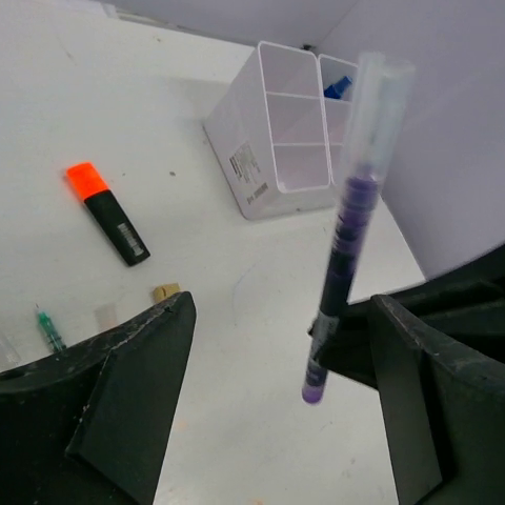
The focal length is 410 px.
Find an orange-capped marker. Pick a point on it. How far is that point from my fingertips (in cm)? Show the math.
Where the fingertips would meet: pixel (279, 303), depth ≈ 14.9 cm
Orange-capped marker: pixel (89, 186), depth ≈ 37.6 cm
Forward = object depth - fingertip depth = 37.6 - 14.9 = 22.7 cm
Right of the fingertips ≈ -18.1 cm
Down from the fingertips ≈ -8.0 cm
Straight-line distance = √(forward² + right² + down²) = √(22.7² + (-18.1)² + (-8.0)²) = 30.1 cm
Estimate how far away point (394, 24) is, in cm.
71.0
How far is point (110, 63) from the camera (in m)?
0.47
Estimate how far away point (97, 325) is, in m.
0.35
